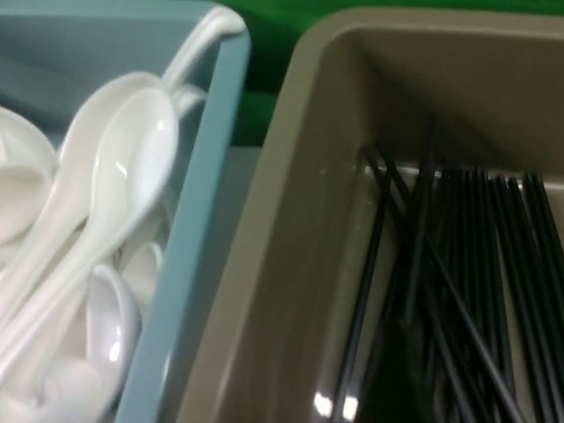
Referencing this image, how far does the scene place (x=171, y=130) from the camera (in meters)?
0.23

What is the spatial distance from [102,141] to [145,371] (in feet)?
0.34

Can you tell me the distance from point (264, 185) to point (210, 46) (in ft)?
0.25

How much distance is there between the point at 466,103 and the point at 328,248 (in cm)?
9.8

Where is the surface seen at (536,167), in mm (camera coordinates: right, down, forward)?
(137, -24, 278)

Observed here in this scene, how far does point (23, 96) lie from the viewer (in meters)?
0.32

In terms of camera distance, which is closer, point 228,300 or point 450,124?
point 228,300

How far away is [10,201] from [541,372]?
0.24m

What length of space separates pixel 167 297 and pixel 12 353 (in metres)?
0.06

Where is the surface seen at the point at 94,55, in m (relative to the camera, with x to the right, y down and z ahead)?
(-0.097, -0.081, 0.289)

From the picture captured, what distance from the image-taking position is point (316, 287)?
0.26 m

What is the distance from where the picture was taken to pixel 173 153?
232 mm

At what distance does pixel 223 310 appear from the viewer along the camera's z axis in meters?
0.19

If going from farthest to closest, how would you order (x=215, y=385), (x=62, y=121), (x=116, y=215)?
(x=62, y=121) → (x=116, y=215) → (x=215, y=385)

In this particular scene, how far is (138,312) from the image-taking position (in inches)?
8.27

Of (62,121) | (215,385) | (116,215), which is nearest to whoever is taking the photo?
(215,385)

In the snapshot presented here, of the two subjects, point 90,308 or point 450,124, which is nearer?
point 90,308

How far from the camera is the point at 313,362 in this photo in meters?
0.25

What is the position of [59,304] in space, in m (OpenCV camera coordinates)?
(-0.084, 0.035, 0.209)

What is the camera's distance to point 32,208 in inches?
9.38

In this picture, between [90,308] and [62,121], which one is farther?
[62,121]

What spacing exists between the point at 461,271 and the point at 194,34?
0.17 m

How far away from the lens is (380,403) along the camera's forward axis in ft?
0.27
